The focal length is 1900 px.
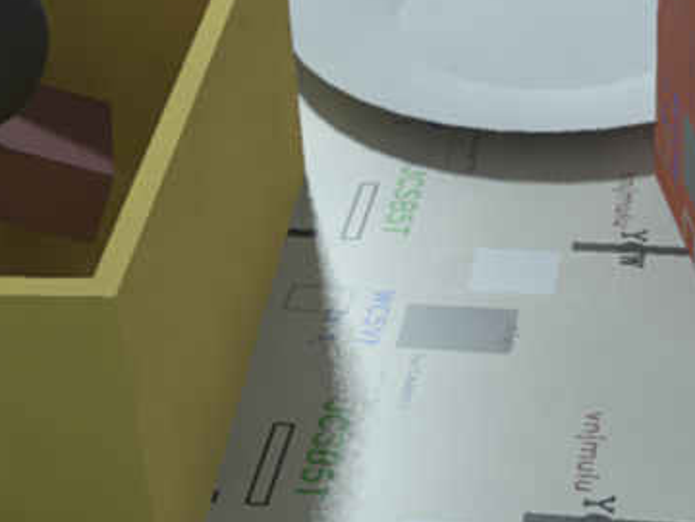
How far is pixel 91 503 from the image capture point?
0.53 metres

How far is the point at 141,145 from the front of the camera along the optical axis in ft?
2.51

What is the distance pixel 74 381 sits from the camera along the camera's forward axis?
50.9 centimetres

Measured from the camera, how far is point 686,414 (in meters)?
0.62

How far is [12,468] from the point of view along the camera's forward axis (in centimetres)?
52.9

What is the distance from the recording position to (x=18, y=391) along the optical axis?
20.21 inches

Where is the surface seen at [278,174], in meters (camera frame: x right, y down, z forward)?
(-0.026, -0.032, 0.713)

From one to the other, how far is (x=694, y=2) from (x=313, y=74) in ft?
0.77

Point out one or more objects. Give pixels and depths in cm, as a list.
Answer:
- plate (493, 10): 86.5 cm

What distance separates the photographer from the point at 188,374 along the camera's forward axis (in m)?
0.57

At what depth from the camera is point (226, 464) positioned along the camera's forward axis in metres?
0.62

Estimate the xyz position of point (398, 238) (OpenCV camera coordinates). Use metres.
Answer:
(0.019, -0.008, 0.722)
